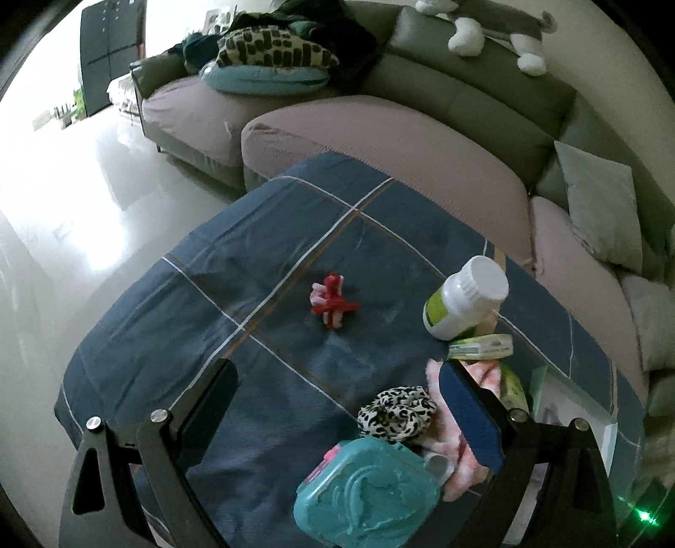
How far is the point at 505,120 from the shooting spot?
23.49 inches

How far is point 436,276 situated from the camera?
1.009 ft

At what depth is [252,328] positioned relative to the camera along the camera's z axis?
0.231 meters

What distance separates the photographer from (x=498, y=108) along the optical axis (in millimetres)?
594

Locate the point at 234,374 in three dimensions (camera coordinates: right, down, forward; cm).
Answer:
(-4.4, 3.7, 10.2)

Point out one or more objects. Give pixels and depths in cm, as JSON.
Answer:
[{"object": "leopard-print scrunchie", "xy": [396, 411], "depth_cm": 17.1}]

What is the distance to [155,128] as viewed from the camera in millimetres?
736

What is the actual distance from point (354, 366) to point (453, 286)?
0.390 ft

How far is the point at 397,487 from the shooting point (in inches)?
4.66

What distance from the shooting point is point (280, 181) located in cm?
34.3

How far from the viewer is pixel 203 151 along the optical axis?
0.655 metres

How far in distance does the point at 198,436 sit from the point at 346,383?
0.552 ft

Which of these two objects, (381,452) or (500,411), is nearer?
(500,411)

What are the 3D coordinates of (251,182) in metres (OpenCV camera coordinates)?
(-0.237, -0.301, 0.651)

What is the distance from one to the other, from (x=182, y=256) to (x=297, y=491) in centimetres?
25.7

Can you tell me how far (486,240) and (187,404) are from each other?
447mm

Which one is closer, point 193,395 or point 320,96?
point 193,395

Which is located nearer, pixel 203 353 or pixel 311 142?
pixel 203 353
